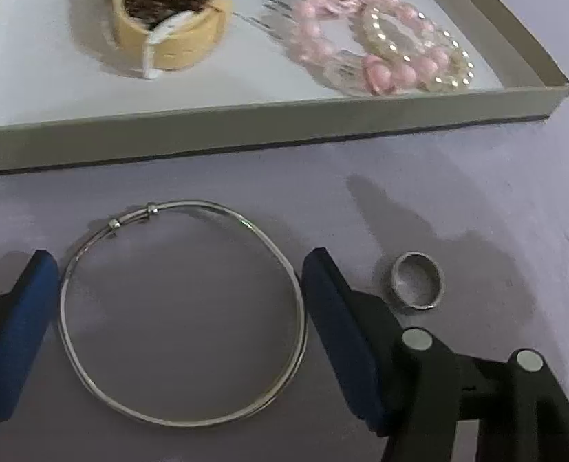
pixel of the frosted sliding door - not in view
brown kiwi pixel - not in this picture
desk (x, y) - (526, 254)
shallow grey tray pixel - (486, 5)
